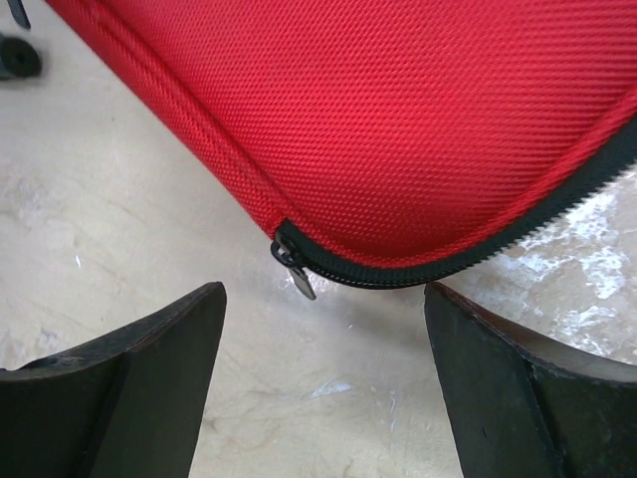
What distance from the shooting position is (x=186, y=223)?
23.3 centimetres

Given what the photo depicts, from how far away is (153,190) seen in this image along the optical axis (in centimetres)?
23.9

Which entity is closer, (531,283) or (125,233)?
(531,283)

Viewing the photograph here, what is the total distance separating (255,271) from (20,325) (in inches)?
8.14

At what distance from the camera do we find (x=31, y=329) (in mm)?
287

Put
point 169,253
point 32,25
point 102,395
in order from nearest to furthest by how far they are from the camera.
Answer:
point 102,395
point 169,253
point 32,25

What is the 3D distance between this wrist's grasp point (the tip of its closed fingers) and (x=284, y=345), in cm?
8.2

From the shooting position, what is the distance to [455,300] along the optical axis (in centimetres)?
11.9

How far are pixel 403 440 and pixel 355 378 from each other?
0.039 metres

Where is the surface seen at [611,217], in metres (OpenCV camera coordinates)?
(0.120, -0.012, 0.163)

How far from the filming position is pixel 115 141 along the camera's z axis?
0.246 meters

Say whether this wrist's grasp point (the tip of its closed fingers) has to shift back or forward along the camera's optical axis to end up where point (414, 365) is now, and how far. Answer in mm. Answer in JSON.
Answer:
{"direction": "forward", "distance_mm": 47}

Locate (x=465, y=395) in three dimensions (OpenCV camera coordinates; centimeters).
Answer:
(3.7, 4.1, 10.5)

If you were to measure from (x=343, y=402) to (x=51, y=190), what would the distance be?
0.793 ft

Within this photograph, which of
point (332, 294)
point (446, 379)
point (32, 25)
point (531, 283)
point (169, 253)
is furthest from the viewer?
point (32, 25)

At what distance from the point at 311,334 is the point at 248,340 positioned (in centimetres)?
4.0

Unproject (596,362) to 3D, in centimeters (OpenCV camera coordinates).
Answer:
(5.0, 2.2, 7.1)

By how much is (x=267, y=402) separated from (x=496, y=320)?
0.163m

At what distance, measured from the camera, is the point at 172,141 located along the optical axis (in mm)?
232

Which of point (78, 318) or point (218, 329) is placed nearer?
point (218, 329)

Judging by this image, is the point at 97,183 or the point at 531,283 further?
the point at 97,183

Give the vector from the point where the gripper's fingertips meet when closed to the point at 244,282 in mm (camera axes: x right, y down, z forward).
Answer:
(-45, 3, 74)

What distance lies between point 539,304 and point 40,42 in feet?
1.120

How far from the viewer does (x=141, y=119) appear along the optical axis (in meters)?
0.238

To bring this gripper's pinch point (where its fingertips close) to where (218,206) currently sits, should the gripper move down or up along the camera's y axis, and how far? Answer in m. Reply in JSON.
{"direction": "up", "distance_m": 0.040}

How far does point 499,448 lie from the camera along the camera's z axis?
0.084 metres

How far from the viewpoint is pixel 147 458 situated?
0.282 ft
